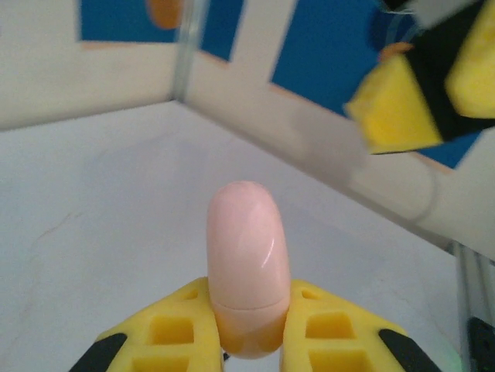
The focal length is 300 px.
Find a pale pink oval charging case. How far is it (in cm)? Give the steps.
Pixel: (247, 256)
Edge pixels: (207, 271), (289, 268)
Span in pixels = √((289 − 207)² + (271 − 268)²) = 82 px
Physical span ≈ 2.0 cm
Distance from the camera = focal length × physical span / span in pixels = 300 × 2.0 / 82 = 7.3 cm
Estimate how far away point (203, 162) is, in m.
0.57
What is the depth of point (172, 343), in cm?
7.1
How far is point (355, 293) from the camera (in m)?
0.41
